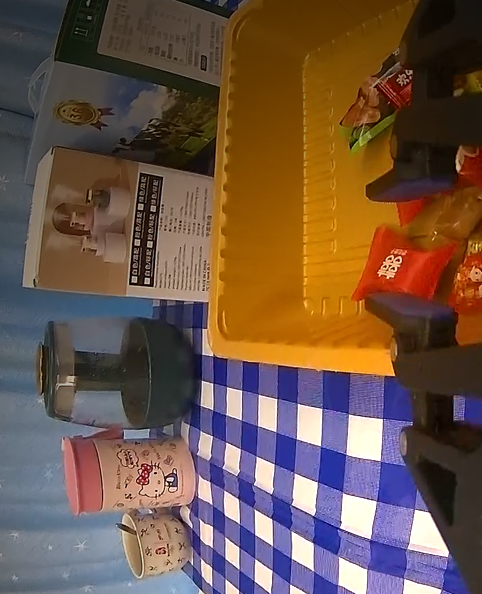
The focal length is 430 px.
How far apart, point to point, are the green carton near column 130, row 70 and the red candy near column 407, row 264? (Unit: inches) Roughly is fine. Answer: 11 in
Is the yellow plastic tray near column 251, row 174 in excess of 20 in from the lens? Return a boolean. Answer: False
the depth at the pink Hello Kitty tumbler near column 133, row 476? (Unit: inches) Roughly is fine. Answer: 17 in
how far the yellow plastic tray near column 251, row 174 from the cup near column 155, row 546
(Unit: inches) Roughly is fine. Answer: 16 in
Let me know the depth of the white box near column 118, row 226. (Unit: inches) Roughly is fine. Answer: 15 in
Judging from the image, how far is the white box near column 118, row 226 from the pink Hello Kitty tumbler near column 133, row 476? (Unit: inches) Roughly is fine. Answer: 10 in
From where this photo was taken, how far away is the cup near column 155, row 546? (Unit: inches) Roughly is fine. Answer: 17 in
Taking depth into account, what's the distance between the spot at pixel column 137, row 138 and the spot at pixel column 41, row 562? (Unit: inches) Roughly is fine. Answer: 33 in
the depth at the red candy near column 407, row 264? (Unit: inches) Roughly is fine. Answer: 8 in
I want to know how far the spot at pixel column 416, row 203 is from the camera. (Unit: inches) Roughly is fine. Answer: 9 in
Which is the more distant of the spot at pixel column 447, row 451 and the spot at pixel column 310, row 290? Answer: The spot at pixel column 310, row 290
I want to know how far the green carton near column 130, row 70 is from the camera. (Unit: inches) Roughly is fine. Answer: 12 in
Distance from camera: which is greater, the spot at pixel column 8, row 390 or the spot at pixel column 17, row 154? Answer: The spot at pixel column 8, row 390
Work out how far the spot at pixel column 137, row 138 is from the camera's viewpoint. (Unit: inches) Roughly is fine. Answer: 16 in
